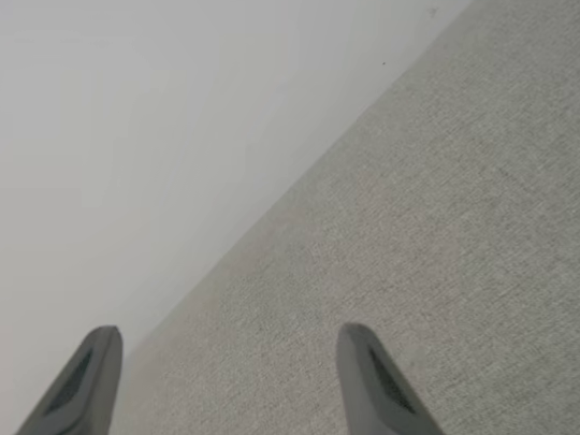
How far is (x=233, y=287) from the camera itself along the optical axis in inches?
15.69

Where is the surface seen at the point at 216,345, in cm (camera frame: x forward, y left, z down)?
(36.2, 5.0, 8.9)

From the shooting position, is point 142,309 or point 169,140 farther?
point 142,309

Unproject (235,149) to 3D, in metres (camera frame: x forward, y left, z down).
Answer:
(0.604, 0.061, -0.075)

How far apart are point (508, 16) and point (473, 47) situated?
0.083 feet

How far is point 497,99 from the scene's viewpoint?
0.298m

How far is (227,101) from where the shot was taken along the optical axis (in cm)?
57.8

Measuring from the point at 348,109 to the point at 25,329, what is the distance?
499mm

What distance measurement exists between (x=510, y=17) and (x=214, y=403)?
29.3 cm

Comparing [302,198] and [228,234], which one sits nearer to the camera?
[302,198]

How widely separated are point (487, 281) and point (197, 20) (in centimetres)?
41.7

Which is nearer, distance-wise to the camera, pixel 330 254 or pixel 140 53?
pixel 330 254

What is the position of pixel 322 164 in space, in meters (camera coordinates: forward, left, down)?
(0.408, -0.024, -0.038)

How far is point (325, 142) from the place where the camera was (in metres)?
0.614

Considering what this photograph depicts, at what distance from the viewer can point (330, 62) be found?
0.576 metres

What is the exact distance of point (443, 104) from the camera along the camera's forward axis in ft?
1.102

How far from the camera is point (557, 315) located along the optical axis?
7.90 inches

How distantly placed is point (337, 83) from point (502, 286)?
1.319 feet

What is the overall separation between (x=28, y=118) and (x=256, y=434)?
44.2 centimetres

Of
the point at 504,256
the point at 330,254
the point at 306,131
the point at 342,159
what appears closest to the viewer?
the point at 504,256

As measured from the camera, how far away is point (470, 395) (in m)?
0.205

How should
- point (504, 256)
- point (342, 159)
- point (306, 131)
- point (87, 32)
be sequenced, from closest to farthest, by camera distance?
point (504, 256), point (342, 159), point (87, 32), point (306, 131)

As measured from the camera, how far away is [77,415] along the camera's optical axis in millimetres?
83
